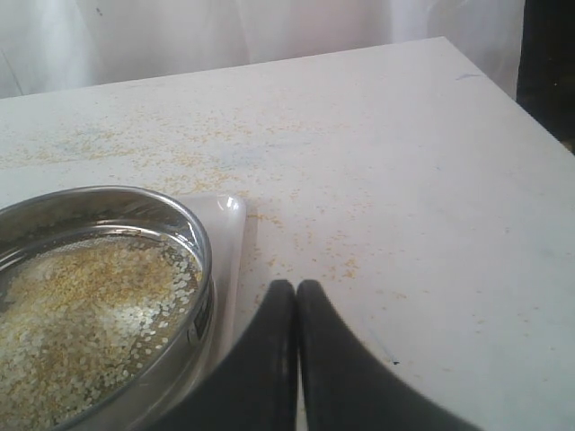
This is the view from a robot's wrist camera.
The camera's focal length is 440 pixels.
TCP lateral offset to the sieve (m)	0.151 left
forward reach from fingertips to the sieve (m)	0.219
